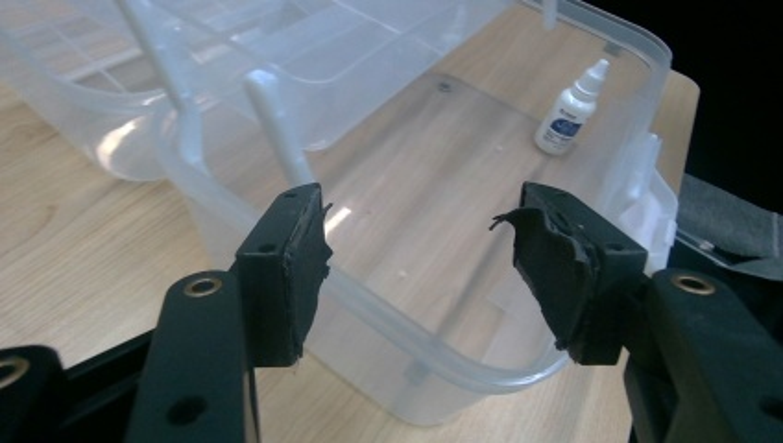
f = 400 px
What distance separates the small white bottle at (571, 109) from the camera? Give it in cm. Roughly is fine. The depth is 32 centimeters.
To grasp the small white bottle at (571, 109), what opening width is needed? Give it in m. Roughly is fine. Somewhere near 0.03 meters.
